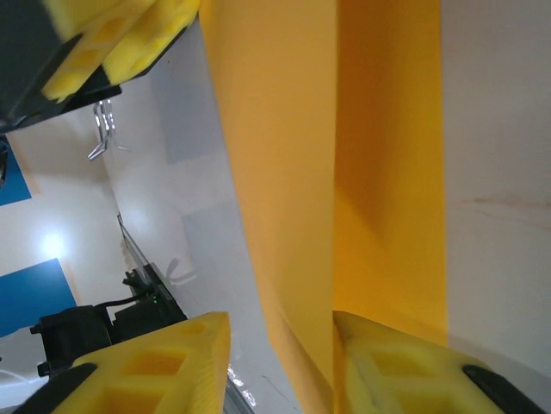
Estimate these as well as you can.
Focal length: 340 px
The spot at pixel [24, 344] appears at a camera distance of 13.4 in.
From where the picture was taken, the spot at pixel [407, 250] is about 3.3 in away.
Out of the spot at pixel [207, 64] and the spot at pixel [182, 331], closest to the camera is the spot at pixel [182, 331].
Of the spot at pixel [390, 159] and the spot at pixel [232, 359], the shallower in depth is the spot at pixel [390, 159].
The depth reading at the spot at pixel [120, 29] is 3.7 in.
